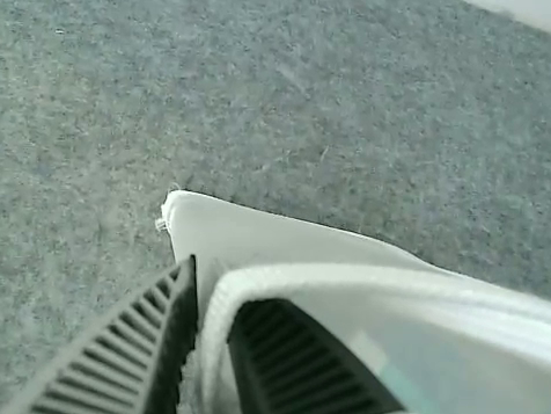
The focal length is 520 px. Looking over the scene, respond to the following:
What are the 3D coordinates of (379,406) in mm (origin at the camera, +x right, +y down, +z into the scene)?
(17, 32, 85)

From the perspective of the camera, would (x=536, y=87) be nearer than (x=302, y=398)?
No

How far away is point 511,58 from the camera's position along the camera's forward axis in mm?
409

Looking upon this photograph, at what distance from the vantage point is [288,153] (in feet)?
1.096

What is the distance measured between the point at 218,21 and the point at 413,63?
142 mm

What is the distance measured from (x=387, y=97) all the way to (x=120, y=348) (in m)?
0.302

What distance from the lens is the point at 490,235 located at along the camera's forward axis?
328 mm

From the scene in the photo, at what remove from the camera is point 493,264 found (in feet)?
1.054

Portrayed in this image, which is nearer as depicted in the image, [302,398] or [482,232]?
[302,398]

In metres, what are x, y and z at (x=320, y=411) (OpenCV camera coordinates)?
(0.007, 0.033, 0.085)

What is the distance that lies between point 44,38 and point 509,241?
0.317 metres

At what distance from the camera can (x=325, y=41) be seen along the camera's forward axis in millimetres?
372

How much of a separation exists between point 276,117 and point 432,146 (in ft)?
0.345

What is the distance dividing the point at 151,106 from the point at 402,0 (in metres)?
0.210

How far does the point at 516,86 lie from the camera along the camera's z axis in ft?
1.307

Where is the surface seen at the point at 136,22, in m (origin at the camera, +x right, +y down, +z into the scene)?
(-0.093, -0.122, 0.348)

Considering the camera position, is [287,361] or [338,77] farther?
[338,77]

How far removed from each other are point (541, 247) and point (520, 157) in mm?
68

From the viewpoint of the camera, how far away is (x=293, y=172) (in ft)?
1.079

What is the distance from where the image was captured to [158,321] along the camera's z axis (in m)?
0.109

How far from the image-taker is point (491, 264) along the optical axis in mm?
321
